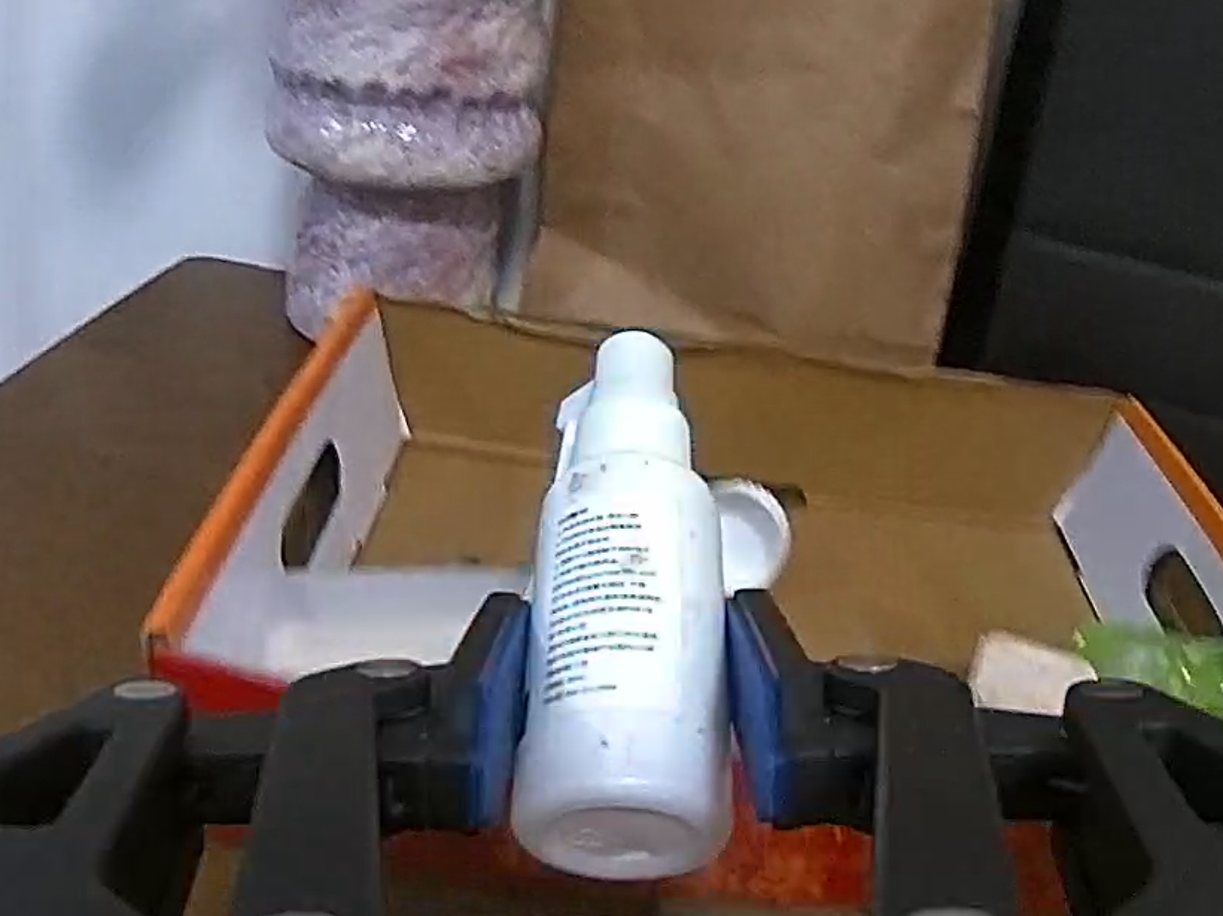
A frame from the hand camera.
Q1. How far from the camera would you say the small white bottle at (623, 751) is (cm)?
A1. 12.2 cm.

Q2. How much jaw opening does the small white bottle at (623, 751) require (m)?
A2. 0.025 m.

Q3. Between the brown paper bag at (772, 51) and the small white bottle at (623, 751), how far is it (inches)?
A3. 16.6 in.

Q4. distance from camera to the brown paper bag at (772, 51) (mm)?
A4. 496 mm.

